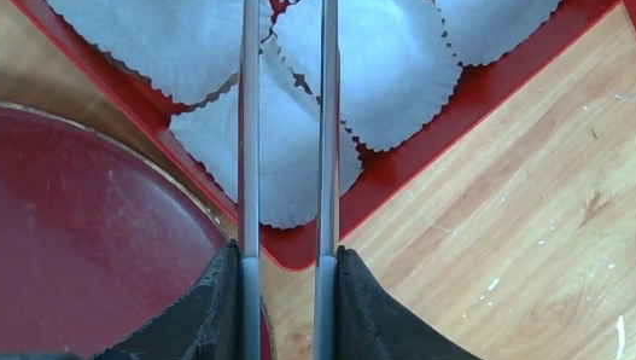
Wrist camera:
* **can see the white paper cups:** True
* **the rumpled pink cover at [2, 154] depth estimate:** Not in this picture
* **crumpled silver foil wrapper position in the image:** Not visible
